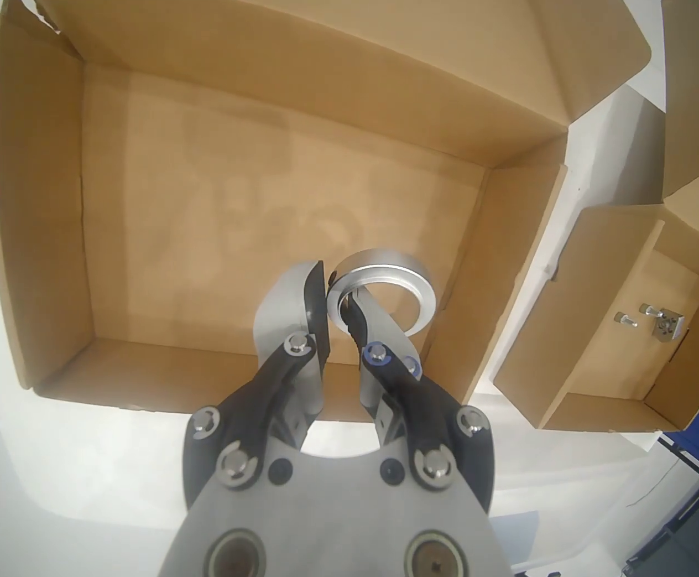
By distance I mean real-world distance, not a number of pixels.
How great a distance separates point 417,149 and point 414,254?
8.4 centimetres

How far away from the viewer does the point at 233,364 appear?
0.725ft

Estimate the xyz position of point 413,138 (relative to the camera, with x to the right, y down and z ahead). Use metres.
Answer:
(0.048, -0.112, 0.196)

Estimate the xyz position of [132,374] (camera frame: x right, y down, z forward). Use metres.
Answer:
(-0.162, 0.064, 0.186)

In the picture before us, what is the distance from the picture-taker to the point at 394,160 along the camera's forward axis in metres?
0.205

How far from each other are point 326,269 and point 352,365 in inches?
3.91

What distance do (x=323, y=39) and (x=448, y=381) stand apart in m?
0.253

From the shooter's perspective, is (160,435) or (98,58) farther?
(160,435)

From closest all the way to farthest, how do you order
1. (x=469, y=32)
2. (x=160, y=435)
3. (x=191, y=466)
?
(x=191, y=466), (x=469, y=32), (x=160, y=435)

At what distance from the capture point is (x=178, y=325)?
8.41 inches

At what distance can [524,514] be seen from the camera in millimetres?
442

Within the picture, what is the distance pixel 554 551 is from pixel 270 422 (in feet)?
2.802

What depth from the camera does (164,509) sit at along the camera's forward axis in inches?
11.09

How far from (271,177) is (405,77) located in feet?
0.354

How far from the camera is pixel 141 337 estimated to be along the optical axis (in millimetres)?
210

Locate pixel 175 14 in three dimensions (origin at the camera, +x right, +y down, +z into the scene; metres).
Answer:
(-0.085, -0.133, 0.112)

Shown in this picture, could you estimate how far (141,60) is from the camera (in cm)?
14.4

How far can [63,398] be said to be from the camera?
155 mm

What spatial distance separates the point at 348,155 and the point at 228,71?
0.301 ft

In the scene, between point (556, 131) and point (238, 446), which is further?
point (556, 131)

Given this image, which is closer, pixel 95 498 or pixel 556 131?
pixel 556 131

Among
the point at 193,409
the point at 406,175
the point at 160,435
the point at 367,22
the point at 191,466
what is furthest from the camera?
the point at 160,435

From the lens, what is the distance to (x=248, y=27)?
0.393 feet
